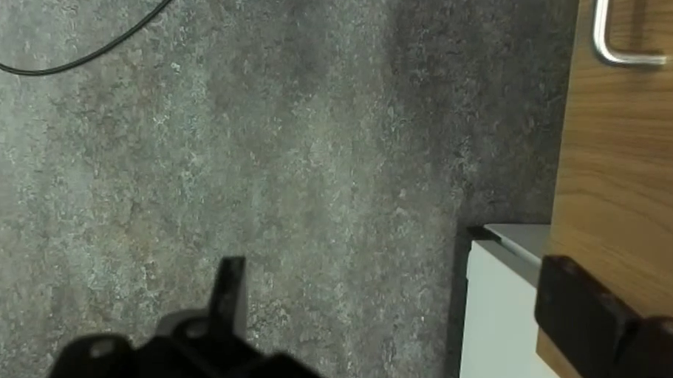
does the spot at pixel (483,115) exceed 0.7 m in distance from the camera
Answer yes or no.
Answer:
yes
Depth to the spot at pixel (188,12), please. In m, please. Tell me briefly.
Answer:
Maybe 0.94 m.
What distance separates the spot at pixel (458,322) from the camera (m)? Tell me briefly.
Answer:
Roughly 1.09 m.
